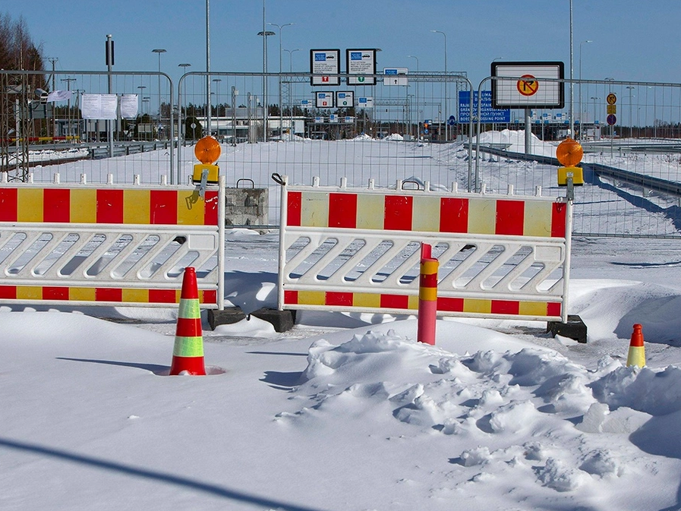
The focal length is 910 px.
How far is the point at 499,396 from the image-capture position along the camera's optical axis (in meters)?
4.72

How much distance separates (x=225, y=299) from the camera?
9026 millimetres

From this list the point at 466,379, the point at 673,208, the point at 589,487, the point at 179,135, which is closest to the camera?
the point at 589,487

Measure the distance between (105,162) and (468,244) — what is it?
1293 cm

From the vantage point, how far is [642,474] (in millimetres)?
3804

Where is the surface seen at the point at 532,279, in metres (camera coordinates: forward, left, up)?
(8.30, -1.73, -0.21)

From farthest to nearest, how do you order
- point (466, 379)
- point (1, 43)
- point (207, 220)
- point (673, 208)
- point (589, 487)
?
point (1, 43), point (673, 208), point (207, 220), point (466, 379), point (589, 487)

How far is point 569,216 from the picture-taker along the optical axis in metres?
8.04

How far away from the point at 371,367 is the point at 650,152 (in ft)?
89.8

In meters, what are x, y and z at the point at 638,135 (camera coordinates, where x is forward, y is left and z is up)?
(22.46, -7.24, 2.92)

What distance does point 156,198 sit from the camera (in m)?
8.14

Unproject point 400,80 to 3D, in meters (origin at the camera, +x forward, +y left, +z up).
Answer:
(15.30, -1.00, 2.94)

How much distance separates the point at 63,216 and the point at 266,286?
2.13 meters

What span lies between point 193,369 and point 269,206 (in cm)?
1352

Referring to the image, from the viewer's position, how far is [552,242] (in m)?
8.04

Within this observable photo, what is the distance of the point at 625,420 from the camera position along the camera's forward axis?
4292 millimetres

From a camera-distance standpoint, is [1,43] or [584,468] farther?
[1,43]

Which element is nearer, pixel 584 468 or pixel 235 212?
pixel 584 468

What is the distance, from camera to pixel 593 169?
27.8 m

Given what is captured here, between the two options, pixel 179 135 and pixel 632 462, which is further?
pixel 179 135

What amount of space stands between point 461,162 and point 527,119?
5406mm

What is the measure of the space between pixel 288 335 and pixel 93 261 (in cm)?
192

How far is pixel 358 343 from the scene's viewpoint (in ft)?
19.6
